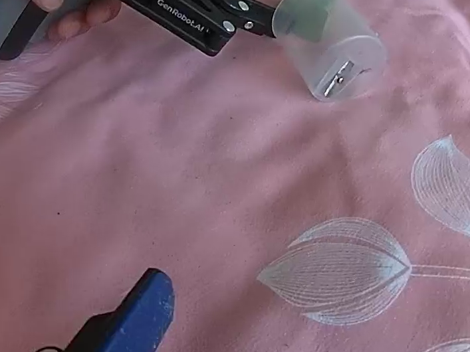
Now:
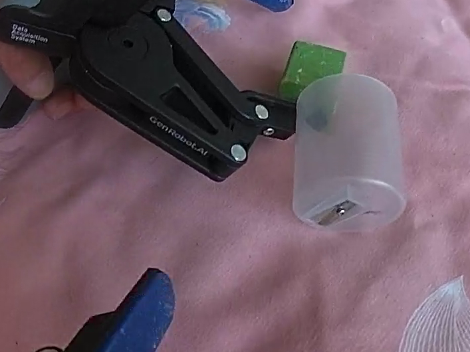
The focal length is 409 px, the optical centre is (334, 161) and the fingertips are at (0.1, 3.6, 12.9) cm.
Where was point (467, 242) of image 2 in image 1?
[451, 113]
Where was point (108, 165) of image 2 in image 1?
[144, 70]
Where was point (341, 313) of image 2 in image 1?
[361, 154]
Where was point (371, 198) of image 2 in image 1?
[364, 54]
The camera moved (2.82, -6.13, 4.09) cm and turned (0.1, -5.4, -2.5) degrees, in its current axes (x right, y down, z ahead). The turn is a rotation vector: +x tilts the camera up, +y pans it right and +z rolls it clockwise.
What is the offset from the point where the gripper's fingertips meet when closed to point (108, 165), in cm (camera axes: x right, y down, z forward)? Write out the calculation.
Match in image 1: (144, 70)
Lens distortion: too large to triangulate
Estimated depth ≈ 19.3 cm
Right of the camera ≈ -12.0 cm
Down from the camera ≈ 0.2 cm
From the fingertips = (right, down, depth) - fingertips = (-12.0, 0.2, 19.3) - (0.1, 3.6, 12.9) = (-12.1, -3.4, 6.4) cm
Between the fingers? no
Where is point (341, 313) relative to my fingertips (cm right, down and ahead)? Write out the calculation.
Match in image 1: (361, 154)
Lens distortion: small
Without the rotation = (361, 154) rotated by (-0.1, 5.4, 2.5) degrees = (400, 157)
Shift in y = 157 - 313 = -156 px
Pixels from centre = 157 - 161 = -4 px
Depth = (focal length · move down - pixels from centre · move ahead) / shift = (409 · (-6.13) - (-4) · 4.09) / (-156) = (-2507.17 - (-16.36)) / (-156) = -2490.81 / (-156) = 16.0 cm
Right of the camera ≈ 0.3 cm
Down from the camera ≈ 6.3 cm
From the fingertips = (right, down, depth) - fingertips = (0.3, 6.3, 16.0) - (0.1, 3.6, 12.9) = (0.2, 2.7, 3.1) cm
Between the fingers? no
